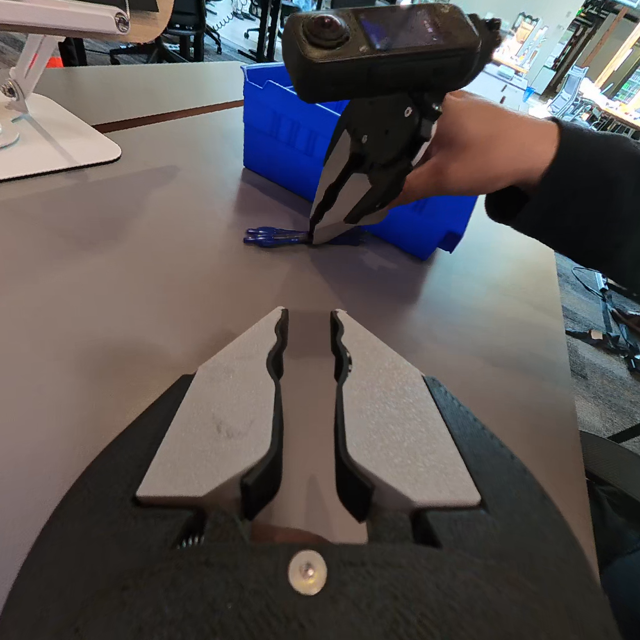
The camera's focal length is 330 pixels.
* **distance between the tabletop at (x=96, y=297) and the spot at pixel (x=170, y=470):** 0.218 metres
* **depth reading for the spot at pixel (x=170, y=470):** 0.066 metres
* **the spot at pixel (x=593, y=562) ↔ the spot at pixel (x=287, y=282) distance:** 0.299 metres
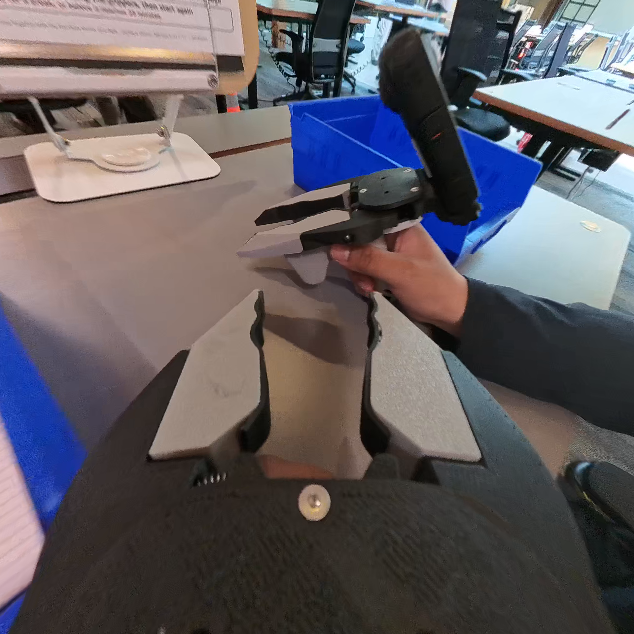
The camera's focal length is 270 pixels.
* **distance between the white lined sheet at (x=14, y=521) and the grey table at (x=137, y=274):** 0.201 metres
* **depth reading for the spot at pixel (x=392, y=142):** 0.472 metres
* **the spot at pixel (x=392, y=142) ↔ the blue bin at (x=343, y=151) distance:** 0.207 metres
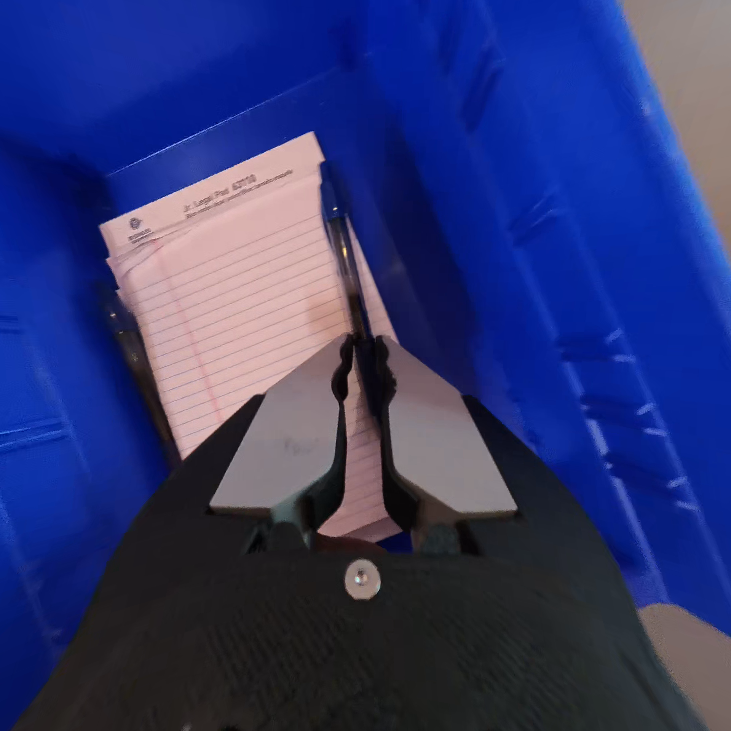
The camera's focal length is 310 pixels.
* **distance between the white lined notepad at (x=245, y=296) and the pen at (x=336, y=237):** 0.060 metres
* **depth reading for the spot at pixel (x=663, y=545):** 0.106 metres
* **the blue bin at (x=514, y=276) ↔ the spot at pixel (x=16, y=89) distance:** 0.205 metres
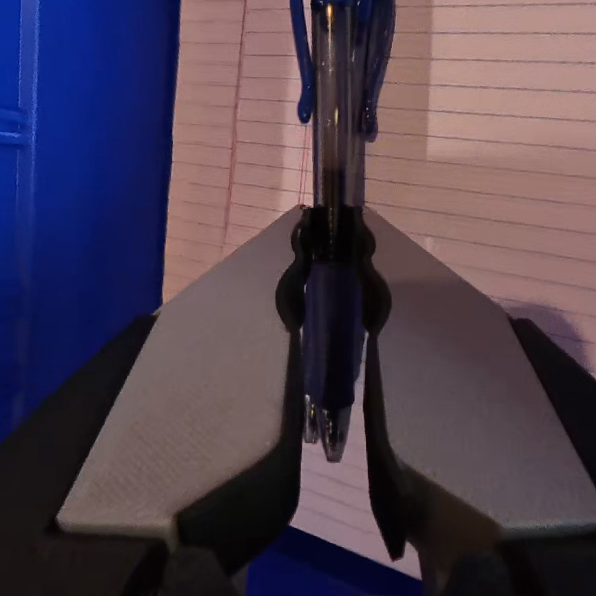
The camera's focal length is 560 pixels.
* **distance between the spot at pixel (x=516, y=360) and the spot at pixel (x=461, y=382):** 0.011 metres
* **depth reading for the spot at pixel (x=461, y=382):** 0.082 metres
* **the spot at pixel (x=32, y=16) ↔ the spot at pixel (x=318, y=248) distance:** 0.094 metres
